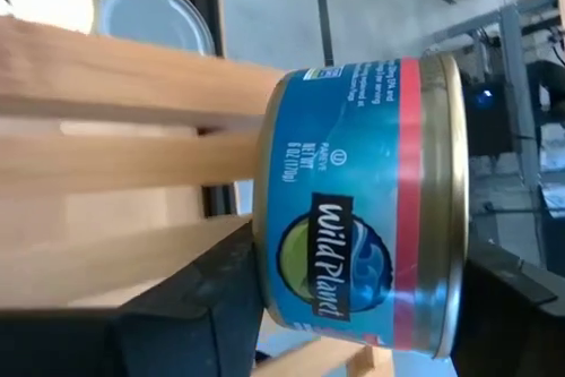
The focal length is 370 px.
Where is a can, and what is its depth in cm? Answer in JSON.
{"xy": [362, 196], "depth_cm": 7.7}
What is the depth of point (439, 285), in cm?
7.6
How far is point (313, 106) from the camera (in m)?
0.087
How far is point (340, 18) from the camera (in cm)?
192.4
